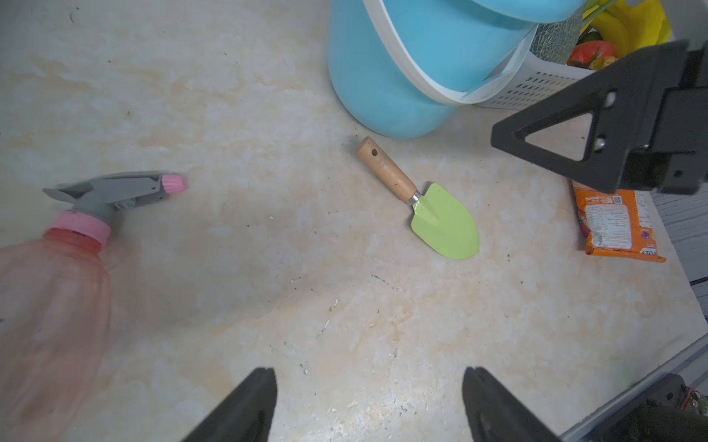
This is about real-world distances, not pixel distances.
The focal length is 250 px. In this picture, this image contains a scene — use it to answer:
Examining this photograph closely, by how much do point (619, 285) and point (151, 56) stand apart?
672mm

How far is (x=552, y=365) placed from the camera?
0.311 meters

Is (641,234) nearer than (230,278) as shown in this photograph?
No

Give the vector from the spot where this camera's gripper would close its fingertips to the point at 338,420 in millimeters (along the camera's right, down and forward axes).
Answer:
(-22, 107, 128)

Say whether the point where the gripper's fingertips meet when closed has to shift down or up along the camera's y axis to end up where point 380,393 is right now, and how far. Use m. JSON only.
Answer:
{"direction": "down", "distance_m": 0.094}

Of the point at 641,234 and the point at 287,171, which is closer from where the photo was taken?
the point at 287,171

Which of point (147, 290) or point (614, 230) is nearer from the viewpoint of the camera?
point (147, 290)

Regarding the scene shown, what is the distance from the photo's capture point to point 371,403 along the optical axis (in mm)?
235

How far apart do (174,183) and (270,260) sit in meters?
0.103

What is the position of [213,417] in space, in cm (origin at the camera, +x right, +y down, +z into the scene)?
(-3.9, 4.5, 6.5)

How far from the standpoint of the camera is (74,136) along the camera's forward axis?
0.695ft

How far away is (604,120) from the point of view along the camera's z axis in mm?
134

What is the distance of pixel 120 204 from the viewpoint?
20.1cm

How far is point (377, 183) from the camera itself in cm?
29.2

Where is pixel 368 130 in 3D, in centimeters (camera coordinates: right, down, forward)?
(0.9, -12.0, 30.6)

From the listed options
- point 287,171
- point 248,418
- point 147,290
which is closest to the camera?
point 248,418

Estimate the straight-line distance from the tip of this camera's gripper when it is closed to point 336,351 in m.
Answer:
0.153

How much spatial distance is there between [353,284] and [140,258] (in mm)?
186

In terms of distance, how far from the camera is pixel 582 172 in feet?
0.473

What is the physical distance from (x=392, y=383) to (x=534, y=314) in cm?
21.0

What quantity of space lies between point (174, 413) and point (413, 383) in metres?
0.207

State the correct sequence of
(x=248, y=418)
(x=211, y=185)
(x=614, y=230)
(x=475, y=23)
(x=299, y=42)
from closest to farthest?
(x=248, y=418), (x=475, y=23), (x=211, y=185), (x=299, y=42), (x=614, y=230)

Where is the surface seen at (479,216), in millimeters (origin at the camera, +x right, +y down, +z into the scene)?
(155, -22, 329)

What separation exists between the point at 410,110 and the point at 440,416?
0.950 feet

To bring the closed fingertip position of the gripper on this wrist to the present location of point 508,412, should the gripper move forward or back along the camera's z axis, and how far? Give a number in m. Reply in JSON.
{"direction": "back", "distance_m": 0.028}

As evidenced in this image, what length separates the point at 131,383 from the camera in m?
0.187

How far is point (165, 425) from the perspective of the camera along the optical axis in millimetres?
187
